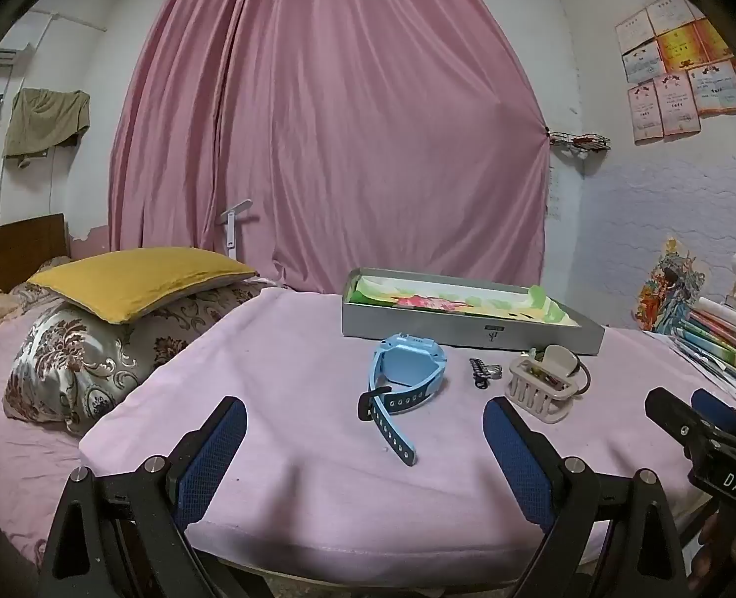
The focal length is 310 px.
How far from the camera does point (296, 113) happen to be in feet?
3.973

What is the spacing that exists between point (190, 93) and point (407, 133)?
3.783ft

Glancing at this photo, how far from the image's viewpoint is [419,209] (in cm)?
132.1

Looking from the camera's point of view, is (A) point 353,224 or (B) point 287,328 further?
(A) point 353,224

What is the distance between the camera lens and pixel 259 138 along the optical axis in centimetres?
125.0

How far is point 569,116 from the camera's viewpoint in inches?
44.61

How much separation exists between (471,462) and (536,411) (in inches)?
3.37

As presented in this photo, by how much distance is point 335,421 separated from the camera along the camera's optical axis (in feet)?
0.623

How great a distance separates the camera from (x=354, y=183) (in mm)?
1311

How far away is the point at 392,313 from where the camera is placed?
31.1cm

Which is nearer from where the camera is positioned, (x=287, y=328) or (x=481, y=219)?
(x=287, y=328)

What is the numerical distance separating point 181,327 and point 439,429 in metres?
0.602

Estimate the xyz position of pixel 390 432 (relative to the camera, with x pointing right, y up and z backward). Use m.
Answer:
(0.014, -0.080, -0.170)

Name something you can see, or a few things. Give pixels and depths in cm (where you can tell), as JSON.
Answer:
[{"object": "blue watch", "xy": [402, 378], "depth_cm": 23.6}, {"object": "pillows", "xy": [112, 328]}]

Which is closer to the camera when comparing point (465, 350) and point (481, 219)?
point (465, 350)

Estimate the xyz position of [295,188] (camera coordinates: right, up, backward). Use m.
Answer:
(-0.331, 0.515, -1.313)

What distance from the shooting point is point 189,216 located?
1351mm

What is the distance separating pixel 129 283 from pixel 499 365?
2.022ft
